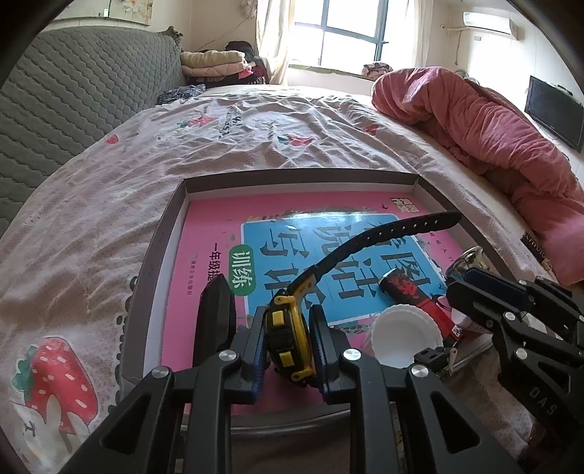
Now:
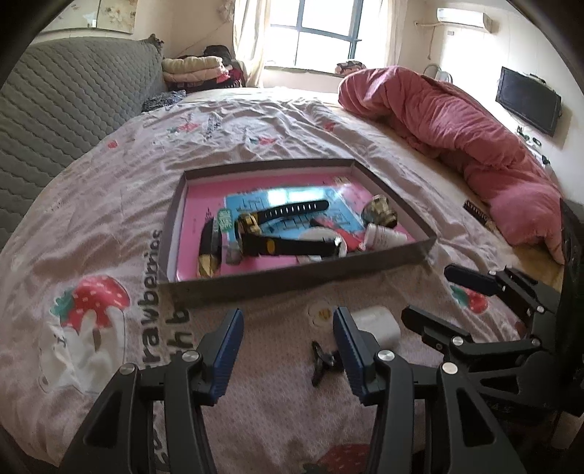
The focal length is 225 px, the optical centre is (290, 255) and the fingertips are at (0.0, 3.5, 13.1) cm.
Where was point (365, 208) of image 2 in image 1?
[454, 264]
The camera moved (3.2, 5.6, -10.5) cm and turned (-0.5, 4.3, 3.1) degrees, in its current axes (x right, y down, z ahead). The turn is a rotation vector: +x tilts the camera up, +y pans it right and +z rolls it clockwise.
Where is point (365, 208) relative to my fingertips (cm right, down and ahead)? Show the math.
In image 1: (454, 264)
Lens distortion: too large to triangulate
Depth ~ 25.9 cm
Right of the camera ~ 9.2 cm
Down from the camera ~ -5.7 cm
Offset = (right, down, depth) - fingertips = (9.2, -5.7, 25.9) - (0.0, 3.5, 13.1) = (9.2, -9.2, 12.8) cm
If I closed now, would that point be between the fingertips? no
